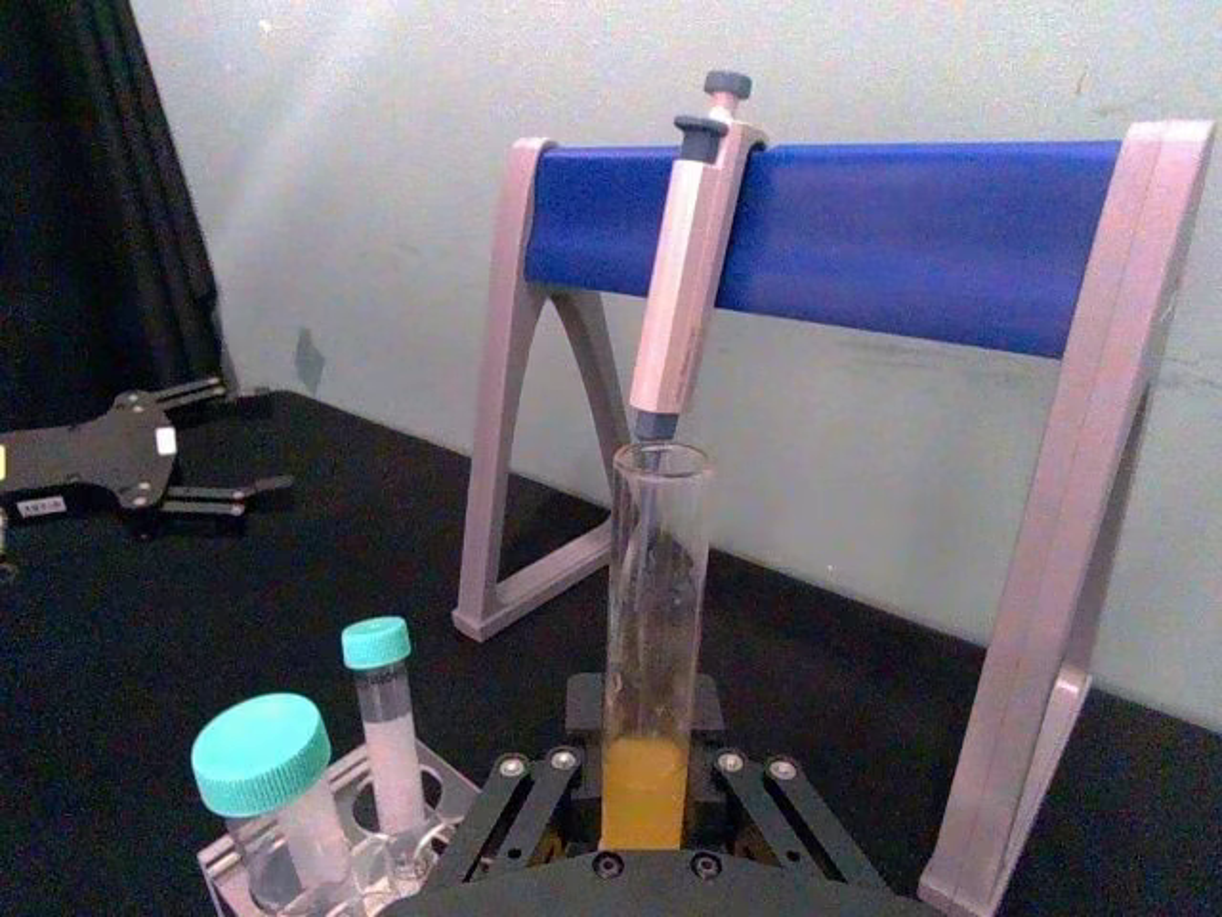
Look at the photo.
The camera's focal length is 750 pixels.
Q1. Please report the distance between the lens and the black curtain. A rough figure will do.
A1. 89 cm or so.

